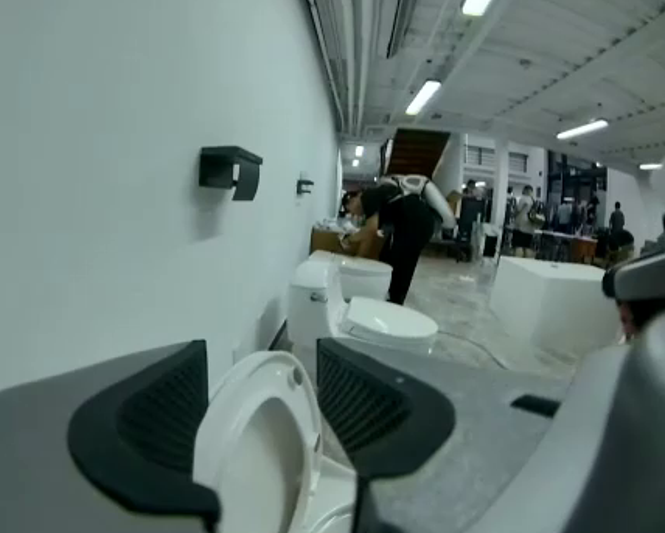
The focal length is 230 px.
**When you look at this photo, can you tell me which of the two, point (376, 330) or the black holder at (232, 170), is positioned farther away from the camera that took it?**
point (376, 330)

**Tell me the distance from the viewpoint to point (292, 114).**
around 1.185 m

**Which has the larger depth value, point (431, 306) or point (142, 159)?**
point (431, 306)

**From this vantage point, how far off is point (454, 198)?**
around 4.927 m

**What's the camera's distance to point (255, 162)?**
around 0.555 m

